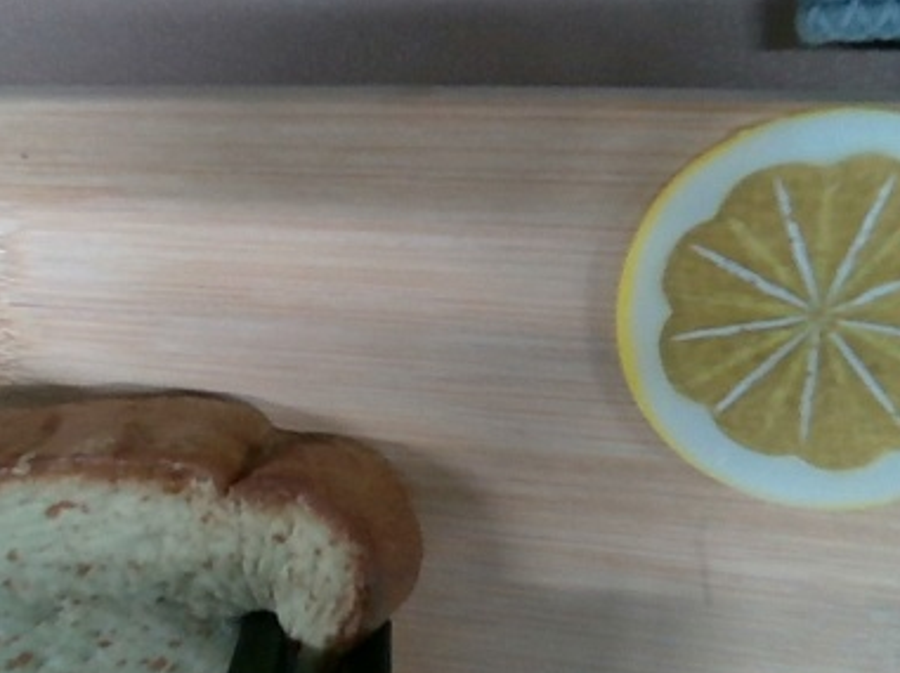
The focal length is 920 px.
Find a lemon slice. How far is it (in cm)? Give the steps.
Position in the image: (849, 315)
Edges: (846, 109), (846, 506)
Apparent size = 506 - 109 = 397 px
Physical size ≈ 5.8 cm
Depth = focal length · physical size / apparent size = 920 · 5.8 / 397 = 13.4 cm
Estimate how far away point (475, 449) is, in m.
0.15
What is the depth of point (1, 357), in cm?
16.5
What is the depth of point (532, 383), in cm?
14.4
